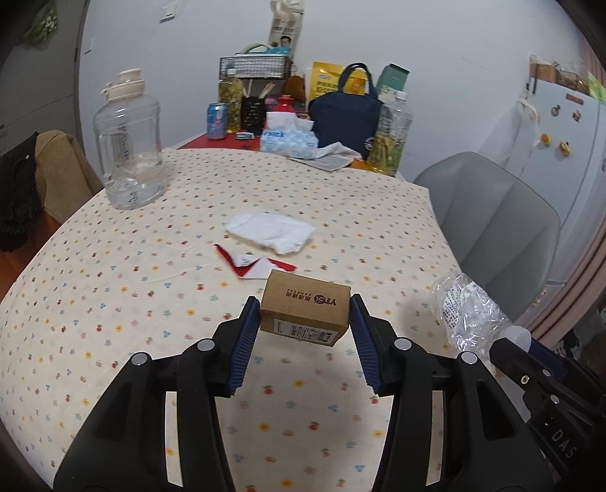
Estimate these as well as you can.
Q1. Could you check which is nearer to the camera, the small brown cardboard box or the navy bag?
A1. The small brown cardboard box

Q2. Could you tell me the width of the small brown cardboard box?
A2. 44mm

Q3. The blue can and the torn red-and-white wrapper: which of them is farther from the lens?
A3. The blue can

